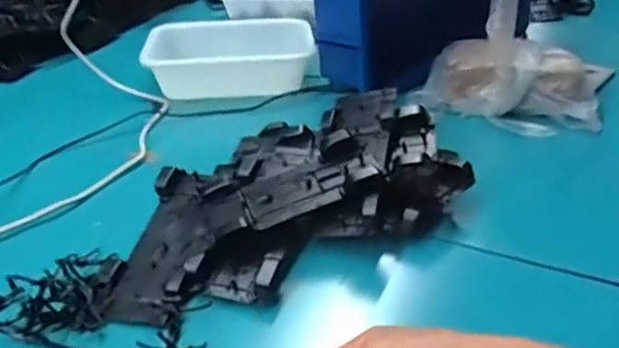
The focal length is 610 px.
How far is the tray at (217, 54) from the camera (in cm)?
91.9
